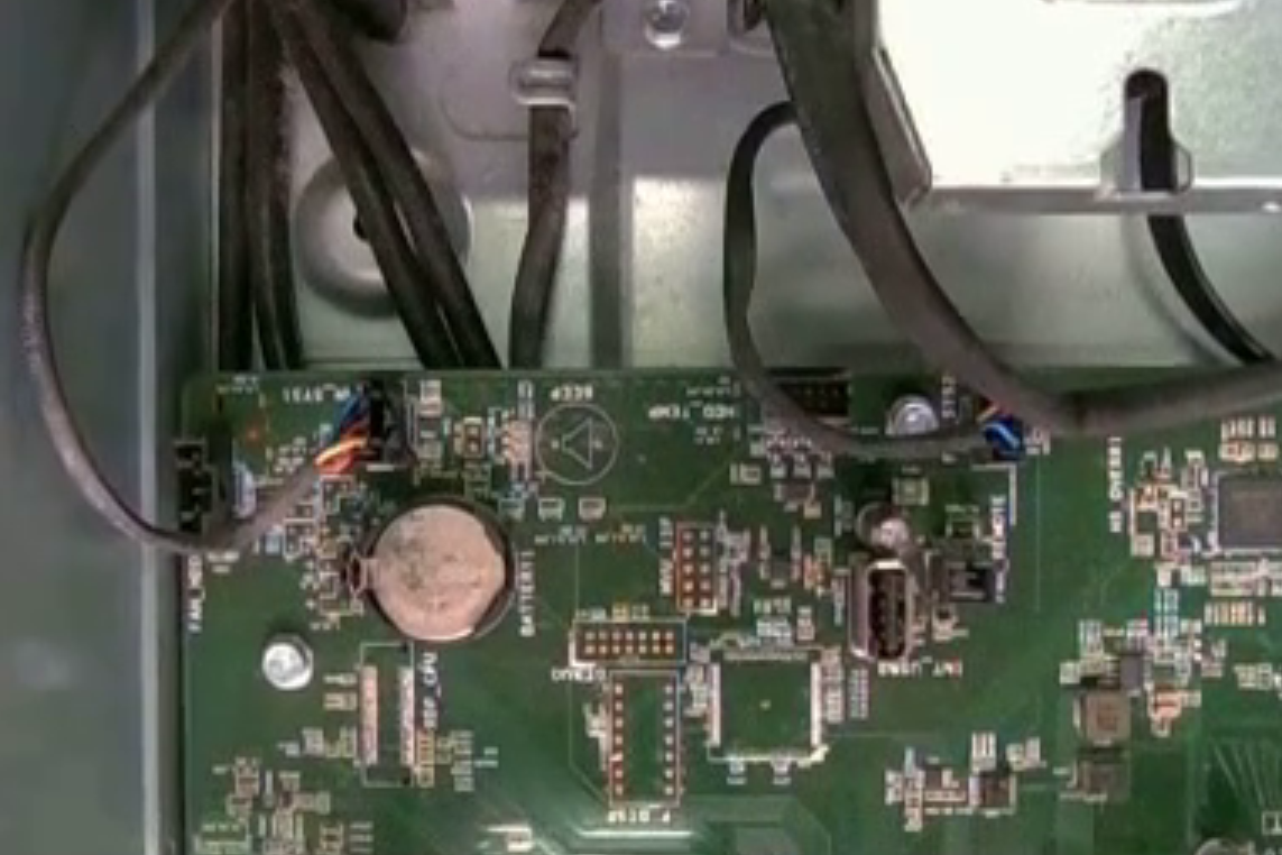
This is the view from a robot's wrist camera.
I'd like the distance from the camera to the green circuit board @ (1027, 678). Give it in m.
0.200 meters
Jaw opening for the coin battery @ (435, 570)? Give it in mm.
21 millimeters
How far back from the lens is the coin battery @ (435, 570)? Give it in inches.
7.7 inches
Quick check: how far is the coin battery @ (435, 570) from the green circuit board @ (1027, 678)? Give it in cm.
9.0 centimeters
